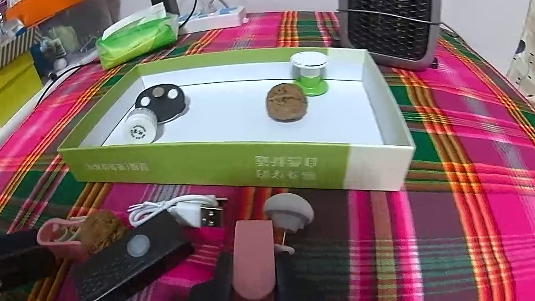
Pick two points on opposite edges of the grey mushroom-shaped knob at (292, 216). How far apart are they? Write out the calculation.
Physical size ≈ 2.3 cm
Edges: (275, 195), (302, 229)
Size in pixels = √((302 − 275)² + (229 − 195)²) = 43 px
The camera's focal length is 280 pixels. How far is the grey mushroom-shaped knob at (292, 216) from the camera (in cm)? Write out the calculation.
Depth = focal length × physical size / size in pixels = 280 × 2.3 / 43 = 15.0 cm
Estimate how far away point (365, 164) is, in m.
0.142
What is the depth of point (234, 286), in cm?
10.1
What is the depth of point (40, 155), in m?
0.244
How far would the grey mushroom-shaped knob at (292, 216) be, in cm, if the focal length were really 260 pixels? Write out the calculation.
Depth = focal length × physical size / size in pixels = 260 × 2.3 / 43 = 13.9 cm
